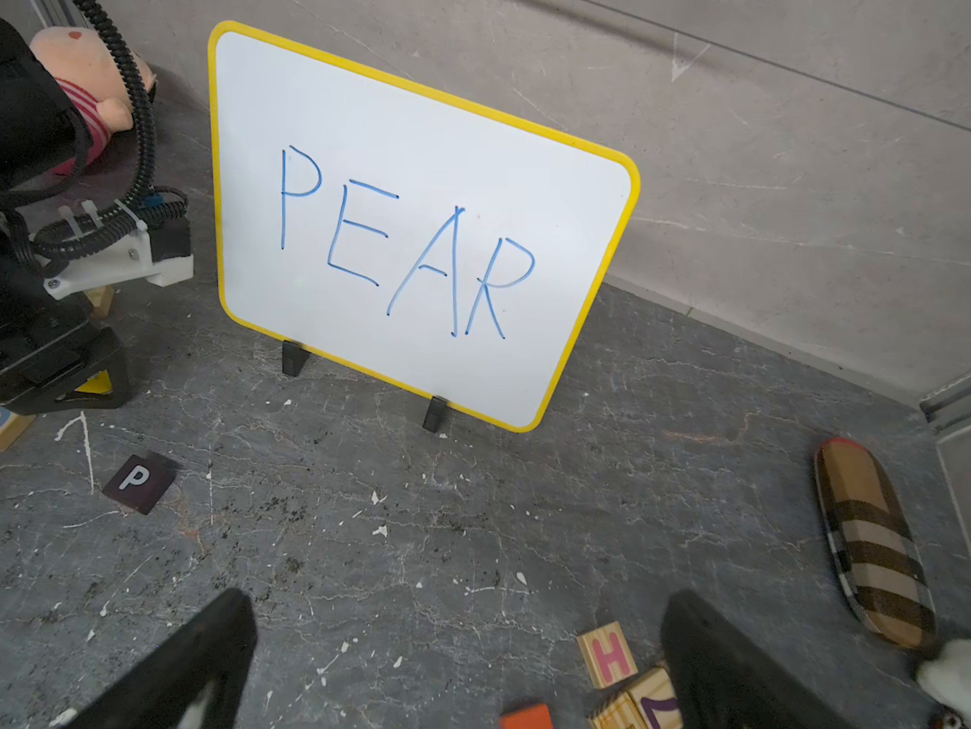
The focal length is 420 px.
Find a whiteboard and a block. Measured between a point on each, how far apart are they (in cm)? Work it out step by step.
Whiteboard: pixel (419, 224), depth ~ 30.6 cm
Block: pixel (604, 645), depth ~ 29.4 cm
Offset across the image ~ 30.5 cm
Depth offset = 30.6 - 29.4 = 1.2 cm
Total distance = sqrt(offset across the image**2 + depth offset**2) = sqrt(30.5**2 + 1.2**2) = 30.5 cm
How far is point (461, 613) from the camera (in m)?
0.304
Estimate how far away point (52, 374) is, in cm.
26.4
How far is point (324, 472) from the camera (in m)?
0.341
